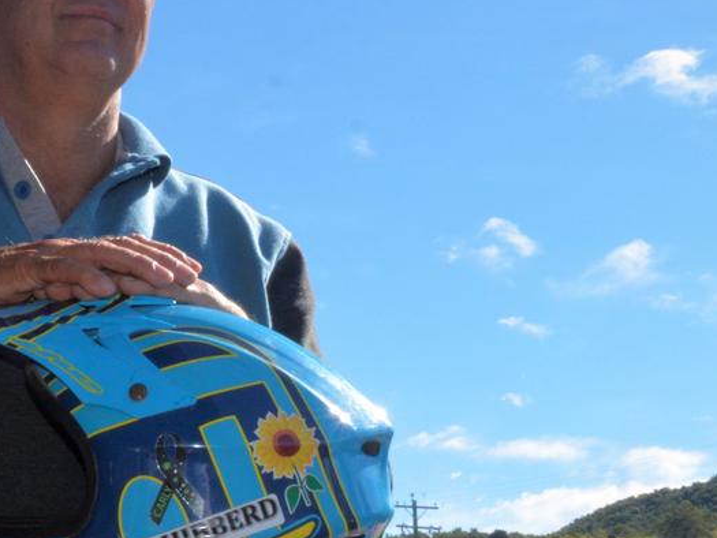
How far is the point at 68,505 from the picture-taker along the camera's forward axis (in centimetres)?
176

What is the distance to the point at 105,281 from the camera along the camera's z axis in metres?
1.52

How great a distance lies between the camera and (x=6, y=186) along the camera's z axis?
2120 millimetres

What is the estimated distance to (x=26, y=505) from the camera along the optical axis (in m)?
1.76

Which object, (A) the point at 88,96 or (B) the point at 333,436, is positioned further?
(A) the point at 88,96

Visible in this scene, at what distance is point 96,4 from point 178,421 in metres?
0.80

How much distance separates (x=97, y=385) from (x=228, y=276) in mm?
634

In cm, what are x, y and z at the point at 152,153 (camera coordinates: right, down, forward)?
(-31, -17, 228)

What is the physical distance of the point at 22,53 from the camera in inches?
87.2

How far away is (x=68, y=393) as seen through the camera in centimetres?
165

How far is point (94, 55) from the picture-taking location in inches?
86.0

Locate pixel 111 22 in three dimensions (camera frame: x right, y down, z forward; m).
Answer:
(-0.36, -0.36, 2.21)

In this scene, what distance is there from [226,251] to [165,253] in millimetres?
664

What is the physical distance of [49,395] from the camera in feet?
5.47

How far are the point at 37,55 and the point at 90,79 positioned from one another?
9 cm

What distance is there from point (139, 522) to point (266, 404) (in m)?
0.19

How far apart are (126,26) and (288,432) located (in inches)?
32.5

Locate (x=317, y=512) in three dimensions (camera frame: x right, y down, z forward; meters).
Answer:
(-0.05, 0.27, 1.68)

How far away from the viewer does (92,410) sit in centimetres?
165

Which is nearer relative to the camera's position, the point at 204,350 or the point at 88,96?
the point at 204,350

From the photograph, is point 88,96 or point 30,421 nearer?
point 30,421
